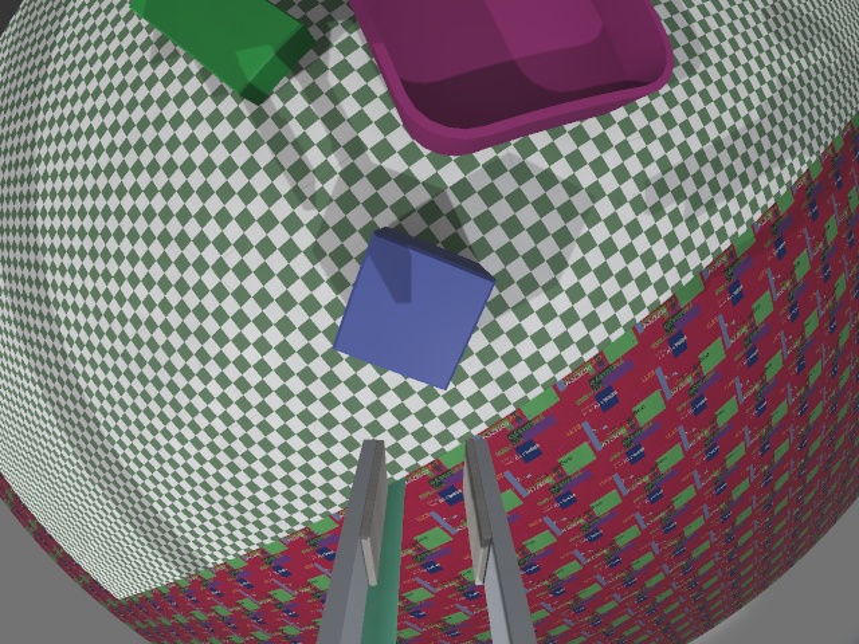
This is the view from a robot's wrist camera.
Q1. I need to center on the block at (234,39). Shift left or right? Answer in JSON.
A1. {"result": "left"}

Q2. hmm, pixel (648,101)... left of my hand or right? Answer in JSON.
A2. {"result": "right"}

Q3. sideways move needed to align with the cube at (412,307)? Use centimetres. Answer in JSON. Count left as positive.
A3. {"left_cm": 0.4}

Q4. Looking at the wrist camera feed, what's the up/down separation between the cube at (412,307) and the gripper's pointing line? Use centimetres. Answer in JSON. Positive means up.
A4. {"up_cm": 3.1}

